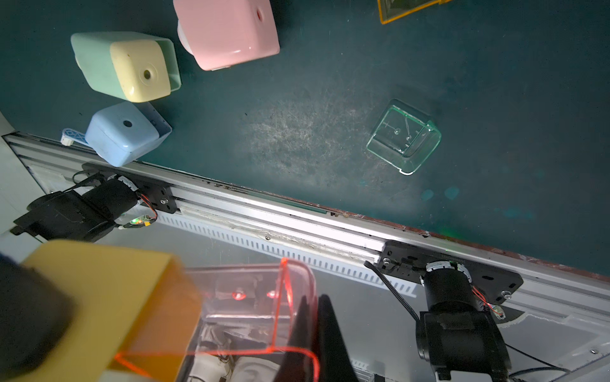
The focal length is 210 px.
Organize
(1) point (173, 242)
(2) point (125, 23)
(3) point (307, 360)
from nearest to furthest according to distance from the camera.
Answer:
(3) point (307, 360) < (2) point (125, 23) < (1) point (173, 242)

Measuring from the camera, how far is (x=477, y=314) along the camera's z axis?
0.25m

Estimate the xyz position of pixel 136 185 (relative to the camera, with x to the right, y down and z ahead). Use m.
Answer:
(-0.340, -0.002, 0.417)

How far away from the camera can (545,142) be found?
0.716 ft

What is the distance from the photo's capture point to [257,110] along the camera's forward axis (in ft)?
0.93

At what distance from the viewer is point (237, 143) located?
1.052 ft

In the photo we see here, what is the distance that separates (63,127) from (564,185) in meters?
0.78

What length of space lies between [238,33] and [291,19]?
0.08 metres

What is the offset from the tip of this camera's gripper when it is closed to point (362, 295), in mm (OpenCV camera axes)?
(104, 151, 330)

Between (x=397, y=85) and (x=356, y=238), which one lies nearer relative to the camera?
(x=397, y=85)

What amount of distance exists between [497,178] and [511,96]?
8.6 centimetres

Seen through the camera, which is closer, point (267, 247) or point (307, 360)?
point (307, 360)

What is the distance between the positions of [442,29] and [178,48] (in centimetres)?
30.0

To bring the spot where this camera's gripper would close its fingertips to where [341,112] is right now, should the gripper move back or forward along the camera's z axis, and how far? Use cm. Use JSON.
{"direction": "forward", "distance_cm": 16.3}

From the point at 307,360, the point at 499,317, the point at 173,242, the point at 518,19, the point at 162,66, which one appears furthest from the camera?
the point at 173,242

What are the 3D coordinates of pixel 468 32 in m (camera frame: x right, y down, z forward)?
(0.142, -0.129, 0.193)

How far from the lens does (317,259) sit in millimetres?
402

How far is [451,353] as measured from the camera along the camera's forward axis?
228mm

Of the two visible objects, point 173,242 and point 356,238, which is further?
point 173,242

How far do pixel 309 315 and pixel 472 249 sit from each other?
324 millimetres

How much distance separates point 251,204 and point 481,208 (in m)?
0.34

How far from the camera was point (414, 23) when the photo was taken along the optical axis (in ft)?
0.65

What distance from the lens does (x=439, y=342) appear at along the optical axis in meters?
0.24

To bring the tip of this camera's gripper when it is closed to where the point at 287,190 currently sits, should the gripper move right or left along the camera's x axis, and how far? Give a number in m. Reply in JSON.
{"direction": "left", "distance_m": 0.037}

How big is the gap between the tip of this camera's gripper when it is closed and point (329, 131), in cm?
21.4

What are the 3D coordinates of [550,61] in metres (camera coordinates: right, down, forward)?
(0.211, -0.102, 0.188)

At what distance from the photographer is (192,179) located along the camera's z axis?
38.5 centimetres
